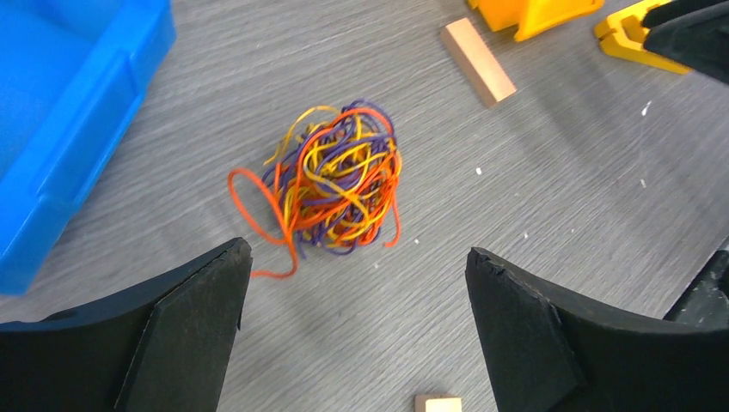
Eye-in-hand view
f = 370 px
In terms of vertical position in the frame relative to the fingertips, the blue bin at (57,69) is further up.
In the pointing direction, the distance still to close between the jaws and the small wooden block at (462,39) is 0.216 m.
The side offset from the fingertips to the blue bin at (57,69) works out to 0.169 m left.
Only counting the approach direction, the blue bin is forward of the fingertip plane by 0.111 m.
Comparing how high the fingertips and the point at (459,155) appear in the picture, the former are lower.
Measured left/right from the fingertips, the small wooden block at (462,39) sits 0.083 m right.
